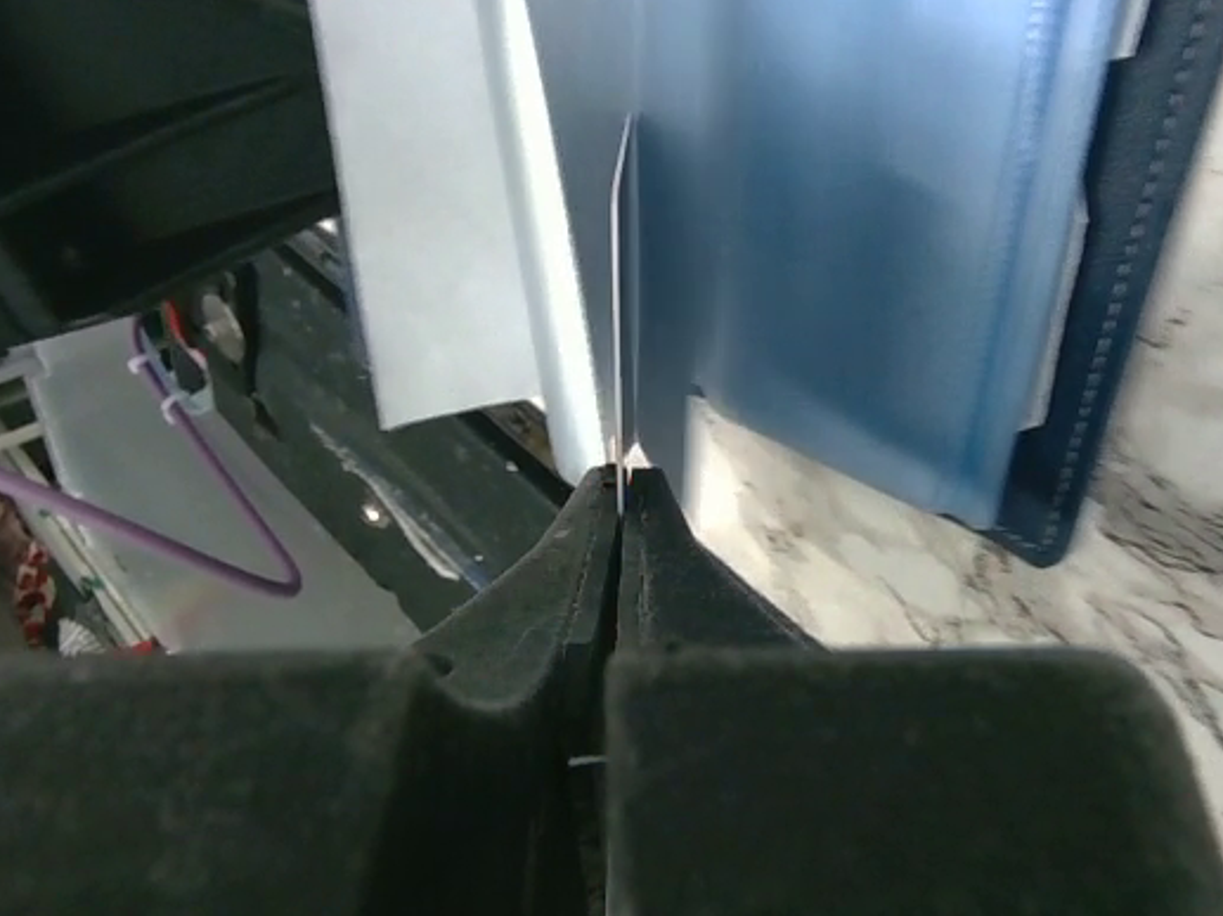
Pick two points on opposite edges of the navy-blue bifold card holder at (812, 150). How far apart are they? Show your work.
Actual span ~ 12.1 cm
Opposite edges: (339, 185), (1166, 227)
Span in pixels = sqrt((1166 - 339)**2 + (227 - 185)**2) = 828 px
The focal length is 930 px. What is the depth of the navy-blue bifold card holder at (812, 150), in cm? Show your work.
Distance from the camera = focal length * actual span / span in pixels = 930 * 12.1 / 828 = 13.6 cm
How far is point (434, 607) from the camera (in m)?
0.349
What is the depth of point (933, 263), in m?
0.144
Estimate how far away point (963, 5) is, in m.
0.127
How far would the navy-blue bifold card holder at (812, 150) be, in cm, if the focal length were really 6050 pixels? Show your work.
Distance from the camera = focal length * actual span / span in pixels = 6050 * 12.1 / 828 = 88.4 cm
